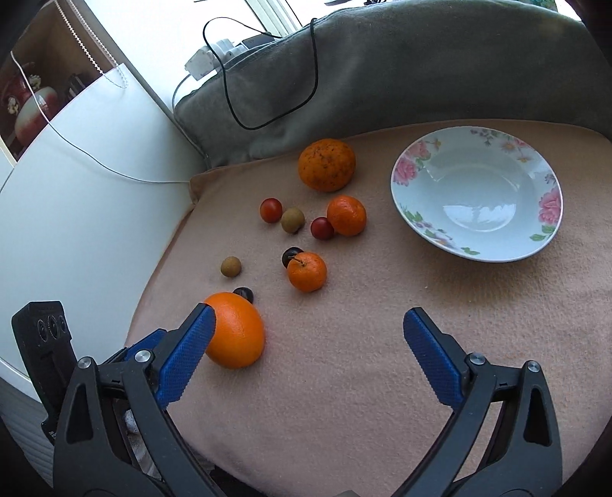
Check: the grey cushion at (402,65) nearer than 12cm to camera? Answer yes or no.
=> No
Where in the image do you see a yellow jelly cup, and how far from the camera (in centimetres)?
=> Yellow jelly cup not found
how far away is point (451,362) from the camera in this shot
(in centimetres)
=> 6.3cm
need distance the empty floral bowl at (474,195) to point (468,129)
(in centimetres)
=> 8.9cm
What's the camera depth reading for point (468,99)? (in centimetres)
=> 20.9cm
